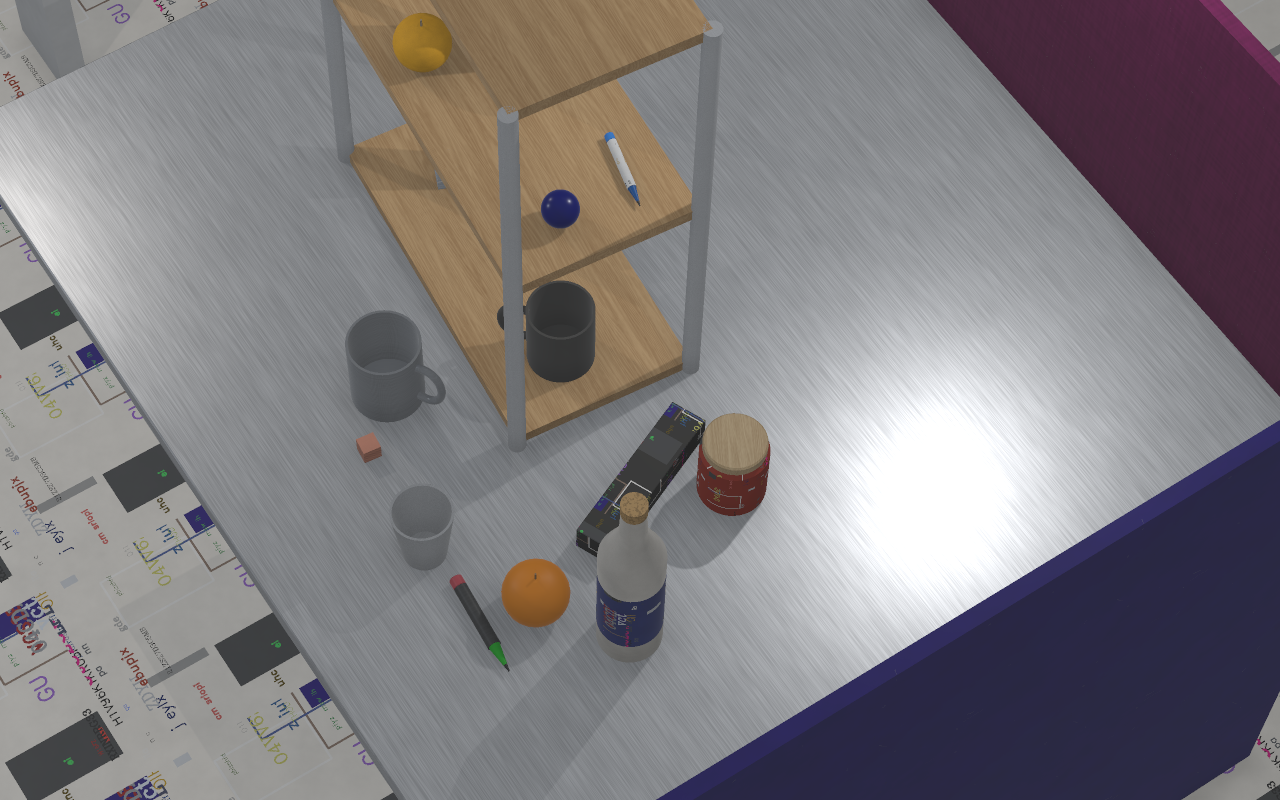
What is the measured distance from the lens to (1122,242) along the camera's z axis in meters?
3.706

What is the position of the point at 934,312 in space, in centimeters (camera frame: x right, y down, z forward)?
(35.6, -10.6, 364.8)

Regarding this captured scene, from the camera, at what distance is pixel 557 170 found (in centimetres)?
333.5

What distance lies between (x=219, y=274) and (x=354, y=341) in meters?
0.237

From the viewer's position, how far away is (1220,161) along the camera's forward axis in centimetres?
345.1

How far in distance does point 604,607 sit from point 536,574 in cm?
9.8

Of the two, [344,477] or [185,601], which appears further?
[185,601]

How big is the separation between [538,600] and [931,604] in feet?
1.489

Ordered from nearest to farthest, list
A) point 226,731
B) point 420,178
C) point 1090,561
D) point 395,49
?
point 1090,561
point 395,49
point 420,178
point 226,731

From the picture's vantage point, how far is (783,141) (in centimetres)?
377.3

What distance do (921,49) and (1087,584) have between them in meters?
0.936

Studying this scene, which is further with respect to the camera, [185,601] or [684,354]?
[185,601]

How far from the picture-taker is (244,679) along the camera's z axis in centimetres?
423.4

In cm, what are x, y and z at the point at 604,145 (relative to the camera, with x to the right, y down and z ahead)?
(-3.9, -28.3, 335.4)

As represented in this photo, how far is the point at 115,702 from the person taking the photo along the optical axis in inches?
165.81

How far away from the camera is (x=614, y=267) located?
143.78 inches

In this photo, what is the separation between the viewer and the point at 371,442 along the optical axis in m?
3.514
